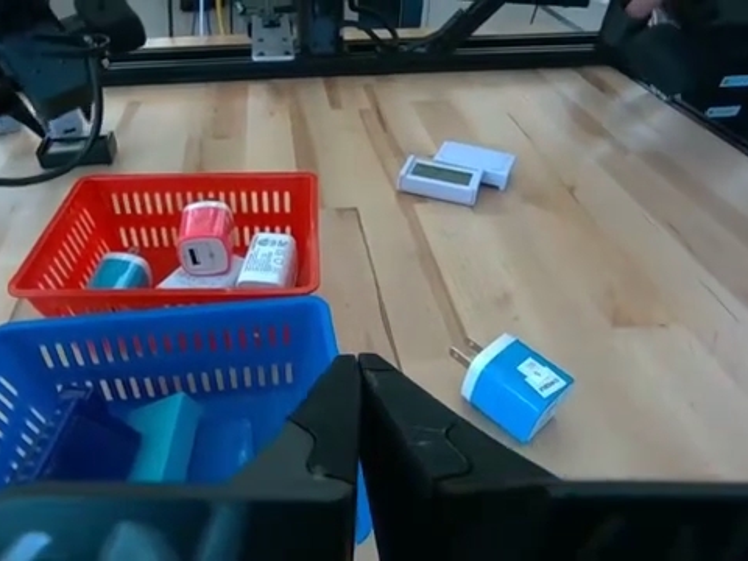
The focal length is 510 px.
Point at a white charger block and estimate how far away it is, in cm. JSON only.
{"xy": [457, 155], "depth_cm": 42.3}
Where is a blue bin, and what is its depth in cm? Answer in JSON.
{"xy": [242, 356], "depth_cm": 24.6}
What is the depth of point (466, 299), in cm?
31.4
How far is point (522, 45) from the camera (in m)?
0.618
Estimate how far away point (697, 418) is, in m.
0.249
